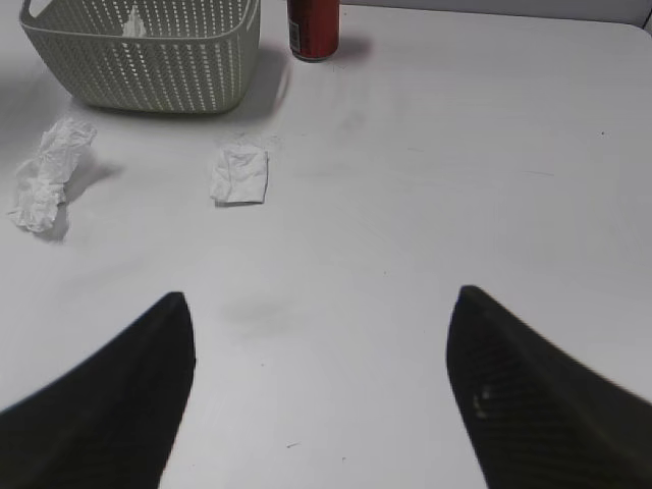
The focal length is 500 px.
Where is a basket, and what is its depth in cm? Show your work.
Pixel: (144, 71)
Edge pixels: (41, 57), (255, 57)
Span in pixels = 255 - 41 = 214 px
True span ≈ 19.2 cm
Distance from the camera = focal length × true span / span in pixels = 500 × 19.2 / 214 = 44.9 cm
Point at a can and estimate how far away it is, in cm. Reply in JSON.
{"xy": [313, 29], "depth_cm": 53.9}
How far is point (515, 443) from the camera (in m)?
0.09
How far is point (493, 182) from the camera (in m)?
0.44
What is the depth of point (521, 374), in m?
0.08
